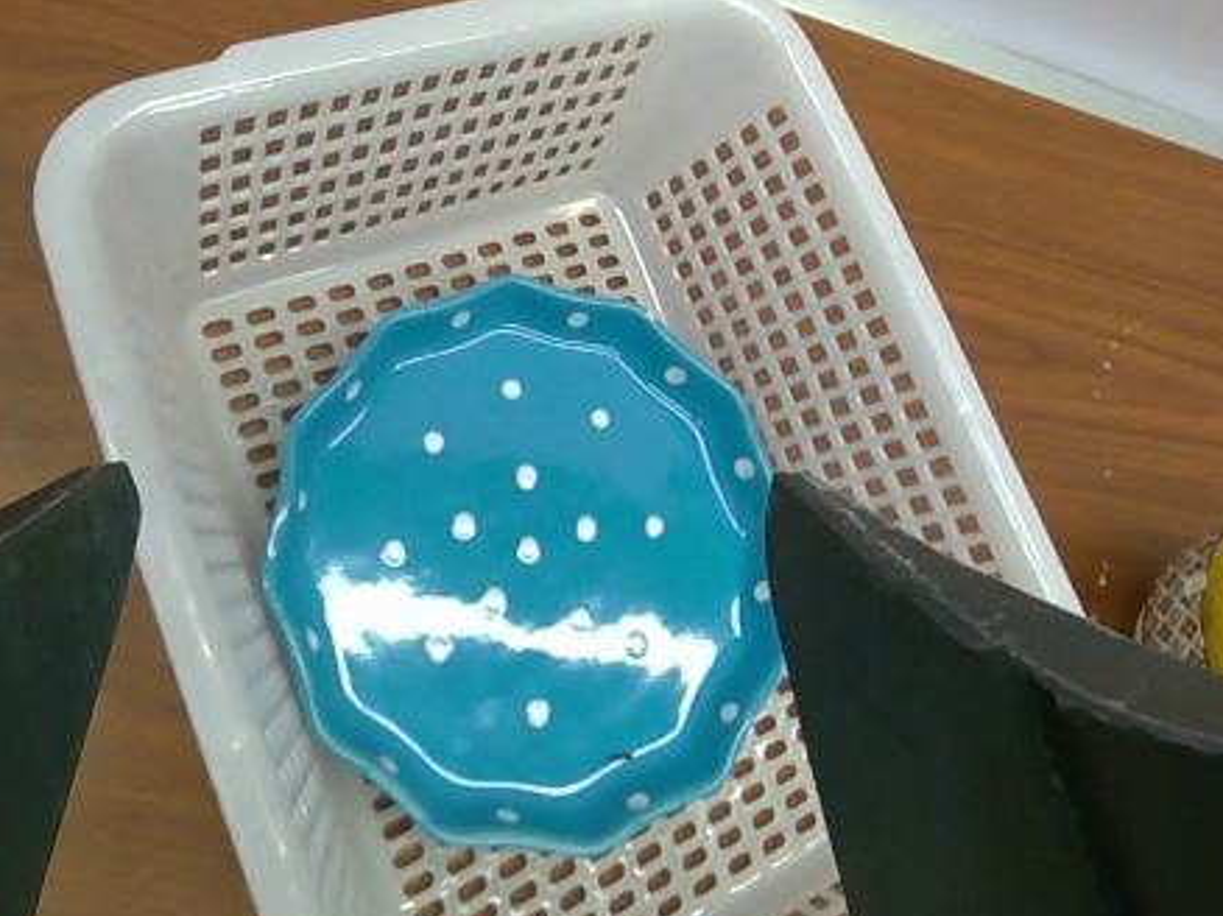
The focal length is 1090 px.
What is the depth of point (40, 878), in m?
0.118
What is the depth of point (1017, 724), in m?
0.078
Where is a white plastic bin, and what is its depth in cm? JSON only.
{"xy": [646, 141], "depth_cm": 42.7}
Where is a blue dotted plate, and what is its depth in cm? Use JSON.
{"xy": [517, 573], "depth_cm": 38.5}
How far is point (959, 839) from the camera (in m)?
0.088
